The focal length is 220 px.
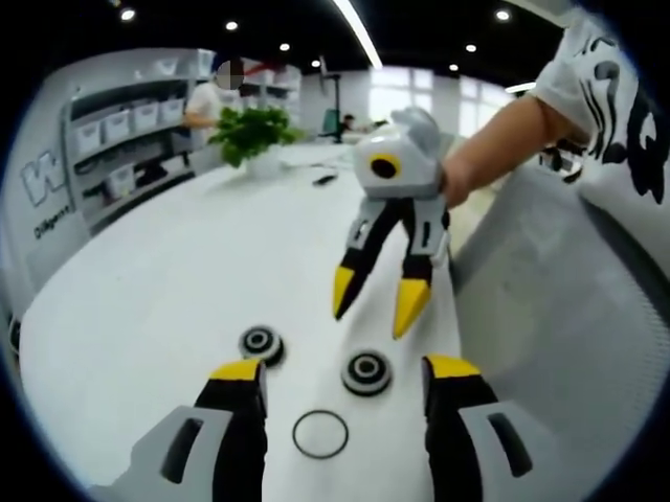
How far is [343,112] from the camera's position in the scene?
402.7 cm

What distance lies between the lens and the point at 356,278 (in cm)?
20.4

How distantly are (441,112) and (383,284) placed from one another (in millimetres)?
4923

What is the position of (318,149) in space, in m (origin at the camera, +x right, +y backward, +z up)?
(-0.149, -1.430, 0.757)

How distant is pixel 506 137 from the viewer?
19.6cm

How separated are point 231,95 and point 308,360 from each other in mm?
1756

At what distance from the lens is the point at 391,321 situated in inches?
9.04

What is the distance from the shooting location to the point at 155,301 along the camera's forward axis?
24.2cm

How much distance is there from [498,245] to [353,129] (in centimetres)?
453.0

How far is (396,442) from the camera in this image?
123 mm

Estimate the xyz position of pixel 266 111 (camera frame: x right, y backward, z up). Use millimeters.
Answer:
(-267, -650, 527)

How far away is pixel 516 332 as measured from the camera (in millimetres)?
164

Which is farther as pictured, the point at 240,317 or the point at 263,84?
the point at 263,84

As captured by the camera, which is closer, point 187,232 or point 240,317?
point 240,317

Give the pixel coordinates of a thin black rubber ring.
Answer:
[319, 434]

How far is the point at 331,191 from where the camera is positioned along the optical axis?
0.595 m

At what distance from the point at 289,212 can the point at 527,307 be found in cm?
46.2

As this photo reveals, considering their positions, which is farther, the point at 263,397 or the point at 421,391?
the point at 421,391
